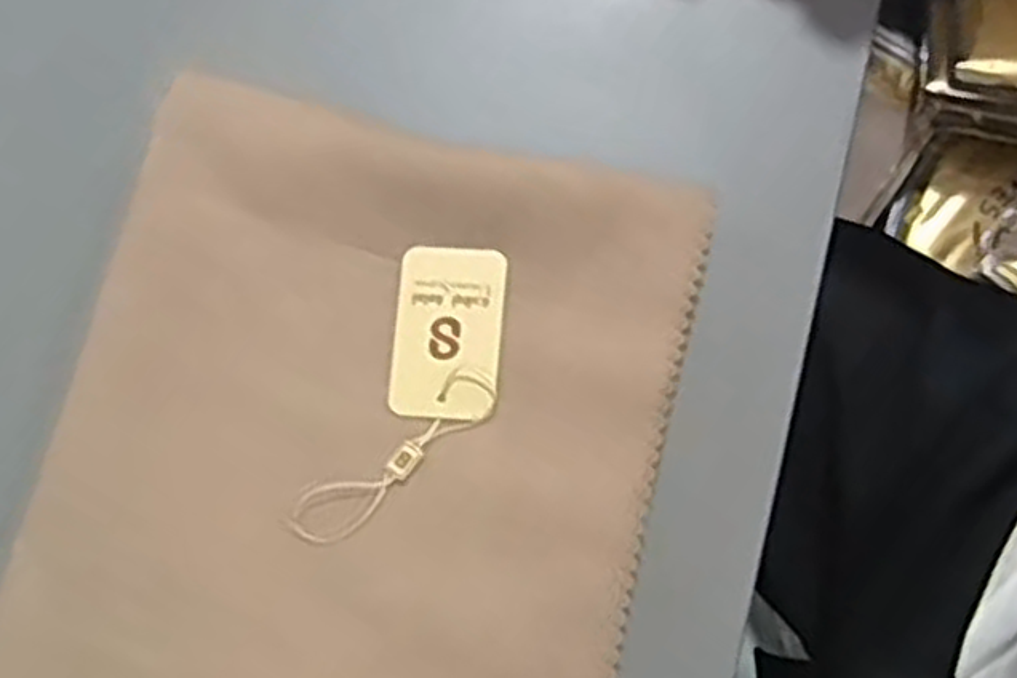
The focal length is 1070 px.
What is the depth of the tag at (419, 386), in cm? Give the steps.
Edges: (464, 248), (336, 542)
Real size ~ 11.9 cm
Size in pixels = sqrt((464 - 336)**2 + (542 - 248)**2) = 321 px
Depth = focal length * real size / size in pixels = 1070 * 11.9 / 321 = 39.7 cm
